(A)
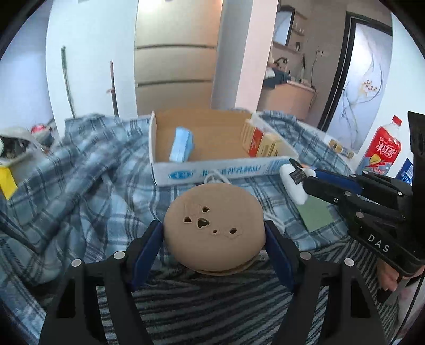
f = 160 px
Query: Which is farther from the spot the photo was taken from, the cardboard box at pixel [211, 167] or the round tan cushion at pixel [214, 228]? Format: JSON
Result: {"estimate": "cardboard box"}
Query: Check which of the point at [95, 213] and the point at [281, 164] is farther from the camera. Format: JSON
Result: {"estimate": "point at [281, 164]"}
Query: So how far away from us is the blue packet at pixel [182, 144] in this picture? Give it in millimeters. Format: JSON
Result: {"estimate_mm": 190}
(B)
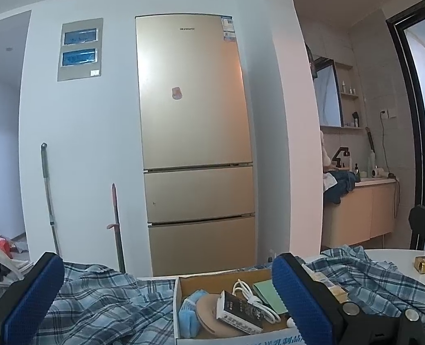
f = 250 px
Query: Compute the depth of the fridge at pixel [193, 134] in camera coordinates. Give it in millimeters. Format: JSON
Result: {"estimate_mm": 1159}
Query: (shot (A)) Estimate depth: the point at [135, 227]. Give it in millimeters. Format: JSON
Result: {"estimate_mm": 155}
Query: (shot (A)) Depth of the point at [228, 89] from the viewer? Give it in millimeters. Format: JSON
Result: {"estimate_mm": 1303}
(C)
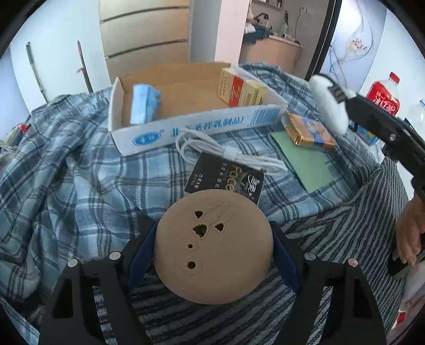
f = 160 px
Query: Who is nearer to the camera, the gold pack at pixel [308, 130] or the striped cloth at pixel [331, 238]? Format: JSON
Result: {"estimate": "striped cloth"}
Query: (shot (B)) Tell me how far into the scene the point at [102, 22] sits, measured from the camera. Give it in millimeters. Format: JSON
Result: {"estimate_mm": 1518}
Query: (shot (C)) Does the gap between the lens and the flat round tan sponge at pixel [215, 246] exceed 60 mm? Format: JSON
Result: {"estimate": true}
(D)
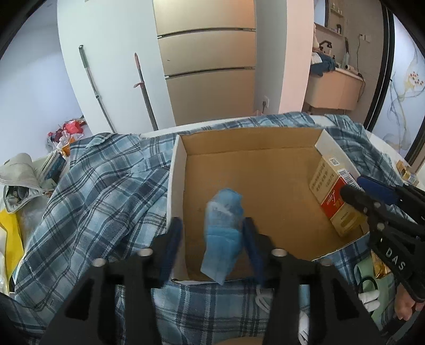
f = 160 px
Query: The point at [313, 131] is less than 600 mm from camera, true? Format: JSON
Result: {"estimate": true}
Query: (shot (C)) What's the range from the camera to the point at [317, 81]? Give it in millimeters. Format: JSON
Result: {"estimate_mm": 81}
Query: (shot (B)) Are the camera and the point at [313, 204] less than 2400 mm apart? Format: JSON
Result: {"estimate": true}
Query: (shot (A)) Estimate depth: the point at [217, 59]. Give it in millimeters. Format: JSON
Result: {"estimate_mm": 1311}
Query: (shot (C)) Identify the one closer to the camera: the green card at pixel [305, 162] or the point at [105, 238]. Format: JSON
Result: {"estimate": "point at [105, 238]"}
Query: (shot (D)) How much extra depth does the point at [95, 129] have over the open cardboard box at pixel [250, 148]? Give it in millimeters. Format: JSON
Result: {"estimate_mm": 1043}
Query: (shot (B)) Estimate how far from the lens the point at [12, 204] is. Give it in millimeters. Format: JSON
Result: {"estimate_mm": 2747}
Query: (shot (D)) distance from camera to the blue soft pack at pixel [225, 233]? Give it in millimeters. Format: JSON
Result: {"estimate_mm": 88}
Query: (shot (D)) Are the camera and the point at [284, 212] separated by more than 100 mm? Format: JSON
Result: {"estimate": true}
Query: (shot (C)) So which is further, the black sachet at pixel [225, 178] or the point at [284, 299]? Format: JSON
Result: {"estimate": "black sachet at pixel [225, 178]"}
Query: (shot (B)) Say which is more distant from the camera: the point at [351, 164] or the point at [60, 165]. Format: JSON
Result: {"estimate": "point at [351, 164]"}
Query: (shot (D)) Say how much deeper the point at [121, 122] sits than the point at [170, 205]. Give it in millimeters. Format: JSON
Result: {"estimate_mm": 1196}
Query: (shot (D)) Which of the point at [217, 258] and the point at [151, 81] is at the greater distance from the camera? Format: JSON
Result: {"estimate": "point at [151, 81]"}
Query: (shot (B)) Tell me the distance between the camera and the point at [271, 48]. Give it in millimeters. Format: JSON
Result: {"estimate_mm": 1393}
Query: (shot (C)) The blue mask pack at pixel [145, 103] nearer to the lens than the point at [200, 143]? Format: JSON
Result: {"estimate": true}
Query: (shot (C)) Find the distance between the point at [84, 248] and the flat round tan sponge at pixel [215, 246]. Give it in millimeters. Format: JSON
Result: {"estimate_mm": 129}
